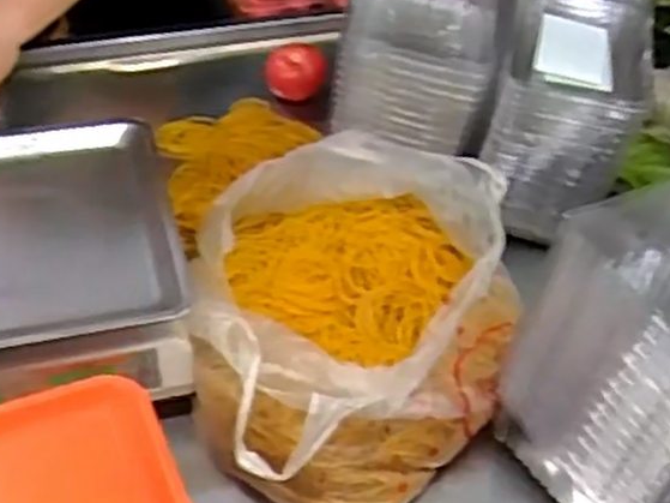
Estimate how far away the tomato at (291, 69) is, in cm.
101.4
